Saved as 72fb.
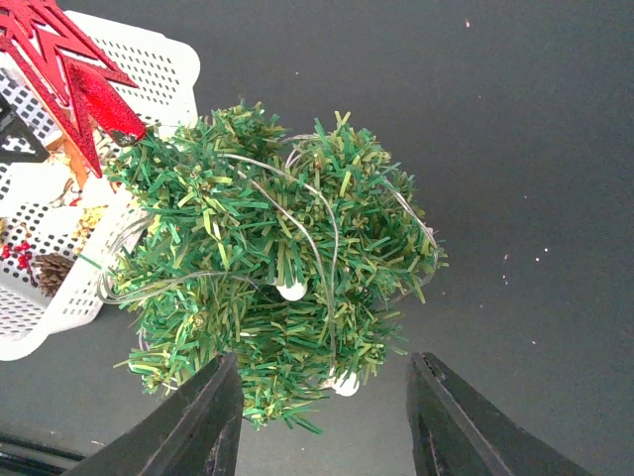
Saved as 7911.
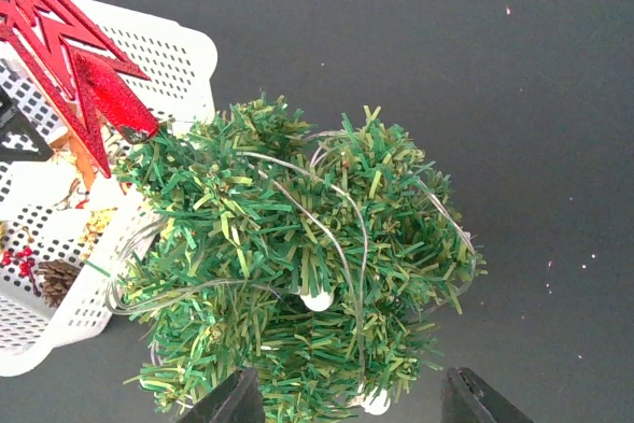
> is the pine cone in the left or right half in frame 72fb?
left
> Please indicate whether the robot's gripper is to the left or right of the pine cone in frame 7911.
right
